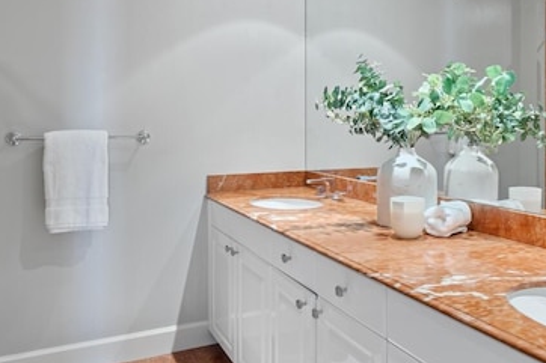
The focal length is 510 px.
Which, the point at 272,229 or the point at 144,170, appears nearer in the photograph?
the point at 272,229

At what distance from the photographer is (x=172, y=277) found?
2.81m

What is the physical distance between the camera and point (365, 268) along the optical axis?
136cm

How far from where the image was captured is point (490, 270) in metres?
1.31

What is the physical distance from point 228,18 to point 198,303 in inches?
61.6

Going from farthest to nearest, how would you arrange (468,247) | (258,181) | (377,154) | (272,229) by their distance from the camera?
(258,181) > (377,154) > (272,229) > (468,247)

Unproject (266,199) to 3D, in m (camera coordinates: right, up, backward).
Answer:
(-0.03, -0.09, -2.60)

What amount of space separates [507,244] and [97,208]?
1.84 meters

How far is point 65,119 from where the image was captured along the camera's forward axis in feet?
8.29

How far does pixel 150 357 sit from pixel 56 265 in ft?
2.20

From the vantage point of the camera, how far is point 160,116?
2.69 metres

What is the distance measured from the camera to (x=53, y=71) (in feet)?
8.14

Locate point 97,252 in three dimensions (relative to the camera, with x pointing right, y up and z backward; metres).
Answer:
(-0.87, -0.34, -2.65)

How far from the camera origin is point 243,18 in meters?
2.80

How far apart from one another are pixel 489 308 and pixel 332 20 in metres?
2.02

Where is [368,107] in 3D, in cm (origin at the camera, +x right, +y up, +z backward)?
(38, 29, -197)

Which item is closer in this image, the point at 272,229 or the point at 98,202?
the point at 272,229

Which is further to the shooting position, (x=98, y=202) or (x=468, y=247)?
(x=98, y=202)

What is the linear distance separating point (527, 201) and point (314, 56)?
1.58 m

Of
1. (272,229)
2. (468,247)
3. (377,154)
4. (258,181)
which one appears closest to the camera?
(468,247)

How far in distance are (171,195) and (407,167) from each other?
1360mm

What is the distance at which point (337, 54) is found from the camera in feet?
8.90

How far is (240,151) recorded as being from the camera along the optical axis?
288cm
